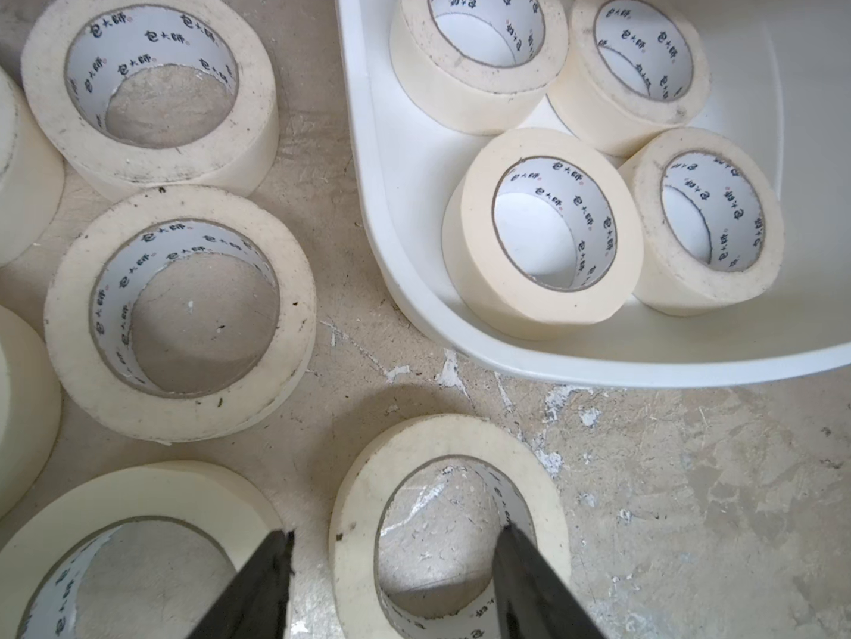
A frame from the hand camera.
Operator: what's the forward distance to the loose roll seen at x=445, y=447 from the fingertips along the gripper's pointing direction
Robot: 8.5 centimeters
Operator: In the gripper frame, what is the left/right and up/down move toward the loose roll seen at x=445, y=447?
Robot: right by 2.2 centimeters; down by 4.7 centimeters
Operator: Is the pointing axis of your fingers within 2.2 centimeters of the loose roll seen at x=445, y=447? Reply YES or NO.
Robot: NO
